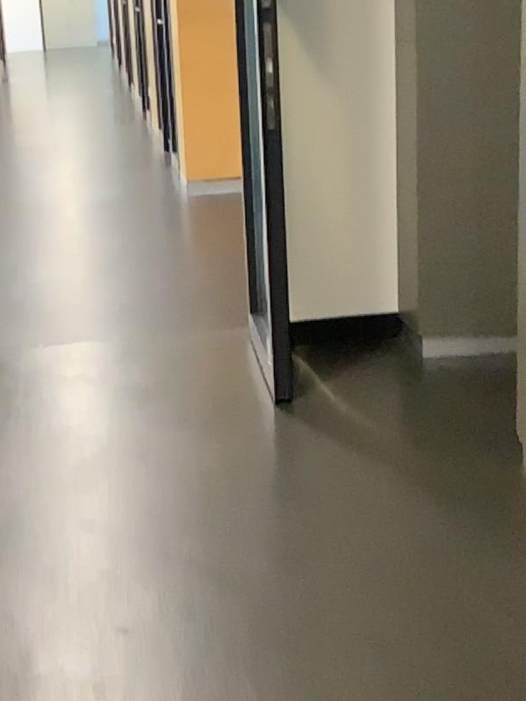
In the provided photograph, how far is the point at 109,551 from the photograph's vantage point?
3.47 meters

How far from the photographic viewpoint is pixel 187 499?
12.4 ft

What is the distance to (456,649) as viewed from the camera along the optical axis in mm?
2929

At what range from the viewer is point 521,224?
12.3 ft

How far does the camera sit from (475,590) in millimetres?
3194

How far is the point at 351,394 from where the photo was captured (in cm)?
459

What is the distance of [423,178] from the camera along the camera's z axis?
192 inches

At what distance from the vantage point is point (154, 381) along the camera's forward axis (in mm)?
4786
